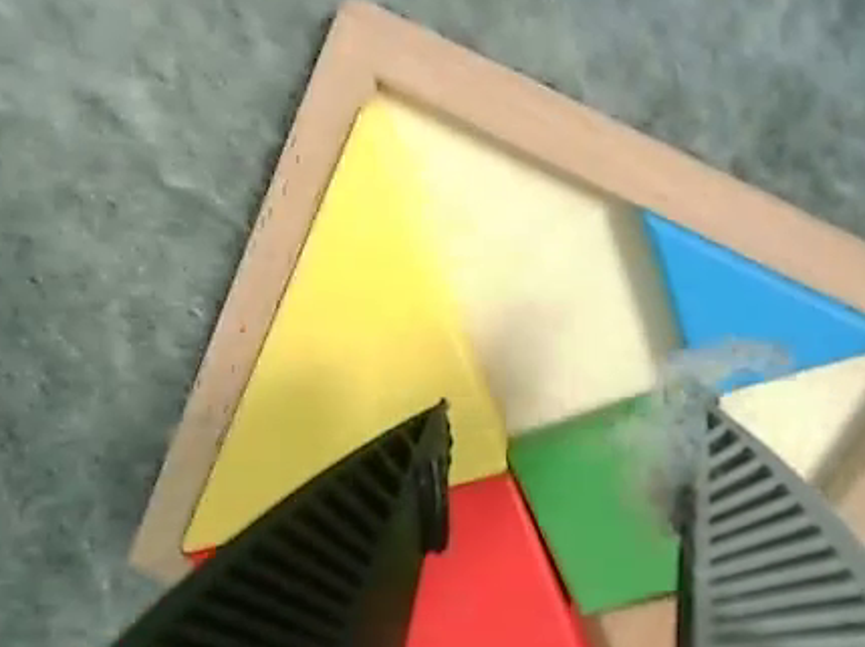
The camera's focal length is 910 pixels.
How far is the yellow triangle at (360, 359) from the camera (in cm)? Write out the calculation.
Actual span ≈ 4.4 cm
Endpoints: (274, 324), (499, 417)
Span in the image = √((499 − 274)² + (417 − 324)²) = 243 px
Distance = focal length × actual span ÷ span in the image = 910 × 4.4 ÷ 243 = 16.5 cm
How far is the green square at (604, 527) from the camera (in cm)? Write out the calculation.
Actual span ≈ 3.7 cm
Endpoints: (574, 420), (627, 604)
Span in the image = √((627 − 574)² + (604 − 420)²) = 191 px
Distance = focal length × actual span ÷ span in the image = 910 × 3.7 ÷ 191 = 17.6 cm
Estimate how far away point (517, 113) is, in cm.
14.6
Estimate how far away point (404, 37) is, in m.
0.147
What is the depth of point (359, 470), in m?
0.116
